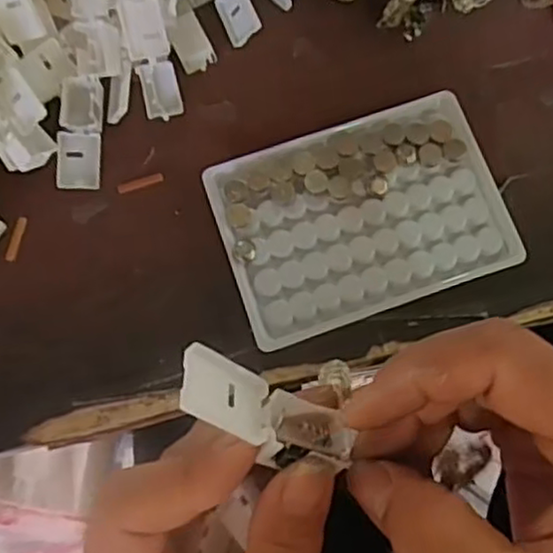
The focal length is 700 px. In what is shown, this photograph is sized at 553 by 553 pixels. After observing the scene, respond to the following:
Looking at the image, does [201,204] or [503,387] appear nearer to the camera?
[503,387]

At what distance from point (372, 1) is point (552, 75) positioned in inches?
3.96

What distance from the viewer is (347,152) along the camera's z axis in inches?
13.24

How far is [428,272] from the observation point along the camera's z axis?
12.74 inches

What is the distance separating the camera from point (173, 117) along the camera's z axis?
35.1 cm

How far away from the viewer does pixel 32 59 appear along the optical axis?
1.135ft

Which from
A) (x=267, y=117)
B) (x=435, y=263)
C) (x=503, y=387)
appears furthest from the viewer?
(x=267, y=117)

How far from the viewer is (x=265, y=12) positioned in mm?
367

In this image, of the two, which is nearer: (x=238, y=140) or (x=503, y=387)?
(x=503, y=387)

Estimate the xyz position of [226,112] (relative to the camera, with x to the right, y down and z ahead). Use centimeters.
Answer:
(-2.5, -8.3, 35.7)

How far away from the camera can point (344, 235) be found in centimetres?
33.1

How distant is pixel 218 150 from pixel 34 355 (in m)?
0.129

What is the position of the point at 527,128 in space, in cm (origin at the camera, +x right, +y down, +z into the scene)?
(12.4, -7.3, 33.8)

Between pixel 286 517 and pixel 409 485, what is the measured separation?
0.034m

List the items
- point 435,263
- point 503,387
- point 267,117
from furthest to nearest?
1. point 267,117
2. point 435,263
3. point 503,387

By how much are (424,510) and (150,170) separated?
22.8 centimetres

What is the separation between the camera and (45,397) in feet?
1.058

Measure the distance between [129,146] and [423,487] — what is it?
0.234 metres

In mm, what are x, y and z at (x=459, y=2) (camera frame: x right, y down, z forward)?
(92, -138, 345)

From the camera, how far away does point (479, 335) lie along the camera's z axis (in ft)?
0.562

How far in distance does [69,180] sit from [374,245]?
15.1 centimetres

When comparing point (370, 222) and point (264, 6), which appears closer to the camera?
point (370, 222)

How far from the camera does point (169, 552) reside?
21.3 cm
